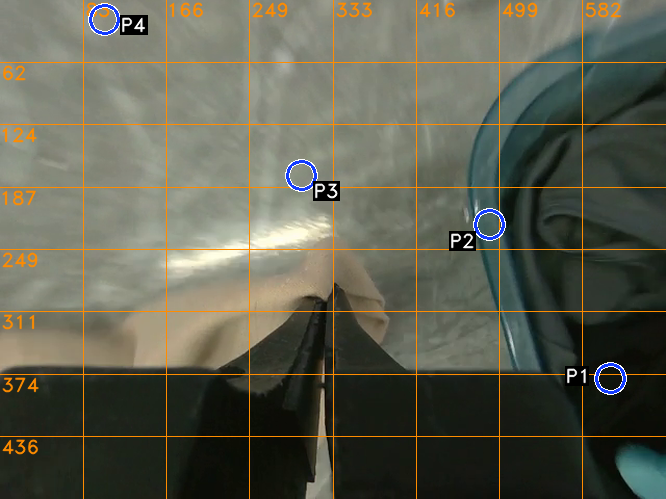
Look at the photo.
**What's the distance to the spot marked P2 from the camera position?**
Looks like 21.4 cm.

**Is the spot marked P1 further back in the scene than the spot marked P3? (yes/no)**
No

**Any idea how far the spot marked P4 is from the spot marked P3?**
Roughly 23.2 cm in a straight line.

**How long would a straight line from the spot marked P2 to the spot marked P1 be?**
Roughly 10.8 cm.

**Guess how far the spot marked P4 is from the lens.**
Close to 35.7 cm.

